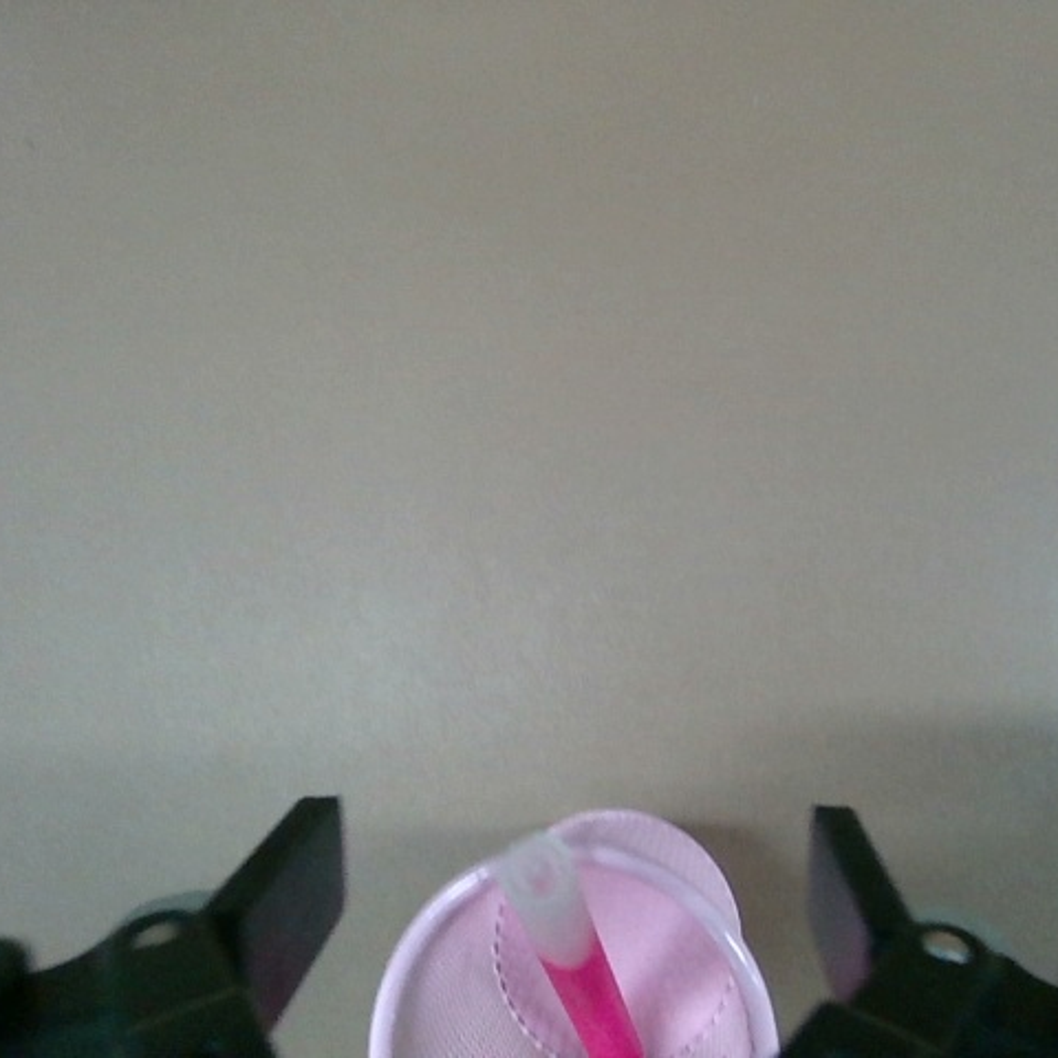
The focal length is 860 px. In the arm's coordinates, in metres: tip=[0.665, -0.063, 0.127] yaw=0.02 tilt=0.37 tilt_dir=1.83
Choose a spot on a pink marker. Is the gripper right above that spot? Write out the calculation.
Pink marker: pixel (538, 880)
Going straight down, the gripper lands at: (597, 848)
Offset right in the picture ≈ -0.012 m
Offset up in the picture ≈ -0.006 m
Picture right, in the arm's axes = (cos(yaw), sin(yaw)) = (cos(0.02), sin(0.02)) = (1.000, 0.020)
Picture up, in the arm's axes = (-sin(yaw), cos(yaw)) = (-0.020, 1.000)
Move = offset right × picture right + offset up × picture up = -0.012 × (1.000, 0.020) + (-0.006) × (-0.020, 1.000) = (-0.012, -0.006) m
Target = tip + move = (0.665, -0.063) + (-0.012, -0.006) = (0.653, -0.069) m
Length of the move = √((-0.012)² + (-0.006)²) = 0.013 m
Lined up (within 0.02 m)? 0.013 < 0.02, so yes
